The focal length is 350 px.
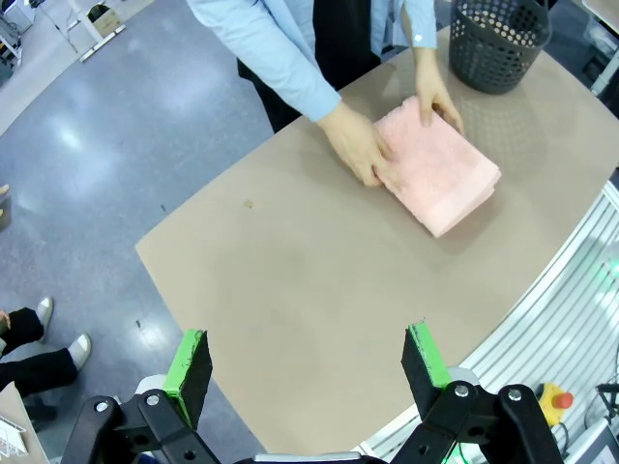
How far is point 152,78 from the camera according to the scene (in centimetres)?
209.6

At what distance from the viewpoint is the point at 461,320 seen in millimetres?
585

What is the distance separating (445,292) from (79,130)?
2530 mm

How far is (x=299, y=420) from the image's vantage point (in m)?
0.564

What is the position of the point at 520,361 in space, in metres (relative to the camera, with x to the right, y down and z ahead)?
(0.491, 0.285, 0.671)

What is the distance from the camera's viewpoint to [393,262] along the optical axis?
63.4 cm

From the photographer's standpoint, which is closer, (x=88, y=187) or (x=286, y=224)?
(x=286, y=224)

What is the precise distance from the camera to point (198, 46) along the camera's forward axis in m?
2.131

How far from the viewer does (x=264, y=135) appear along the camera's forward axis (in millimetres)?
1818

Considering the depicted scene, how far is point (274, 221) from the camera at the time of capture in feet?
2.251

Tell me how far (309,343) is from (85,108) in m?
2.526

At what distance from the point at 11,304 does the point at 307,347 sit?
2.281m

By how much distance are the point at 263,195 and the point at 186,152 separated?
1.343 m

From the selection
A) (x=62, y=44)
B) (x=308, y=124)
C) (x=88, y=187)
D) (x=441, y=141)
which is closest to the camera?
(x=441, y=141)

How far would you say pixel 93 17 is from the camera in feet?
6.846

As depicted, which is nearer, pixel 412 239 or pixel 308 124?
pixel 412 239

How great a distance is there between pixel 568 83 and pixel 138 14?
10.577ft

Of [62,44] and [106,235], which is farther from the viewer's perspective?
[62,44]

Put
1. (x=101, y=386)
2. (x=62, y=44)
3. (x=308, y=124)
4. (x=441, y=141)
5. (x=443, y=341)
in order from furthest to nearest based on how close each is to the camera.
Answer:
(x=62, y=44), (x=101, y=386), (x=308, y=124), (x=441, y=141), (x=443, y=341)

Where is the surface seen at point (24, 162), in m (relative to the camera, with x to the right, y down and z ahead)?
(-2.231, -0.588, 2.068)

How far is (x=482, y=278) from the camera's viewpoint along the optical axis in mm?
602

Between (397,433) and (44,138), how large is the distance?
2.921 meters

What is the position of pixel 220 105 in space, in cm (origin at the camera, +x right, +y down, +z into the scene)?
(-51.9, -77.5, 192.2)
